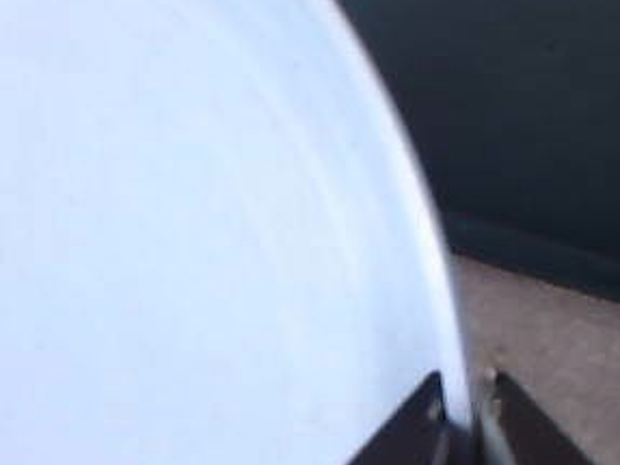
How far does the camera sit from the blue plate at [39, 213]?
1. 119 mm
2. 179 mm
2

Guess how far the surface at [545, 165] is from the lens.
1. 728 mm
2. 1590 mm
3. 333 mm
3

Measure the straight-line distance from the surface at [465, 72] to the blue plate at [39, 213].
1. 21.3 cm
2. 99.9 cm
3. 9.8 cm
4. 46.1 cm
1

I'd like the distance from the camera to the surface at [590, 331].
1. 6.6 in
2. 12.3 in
2

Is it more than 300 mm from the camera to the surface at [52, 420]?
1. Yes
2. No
2

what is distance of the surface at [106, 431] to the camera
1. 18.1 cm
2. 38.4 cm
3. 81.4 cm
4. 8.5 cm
1

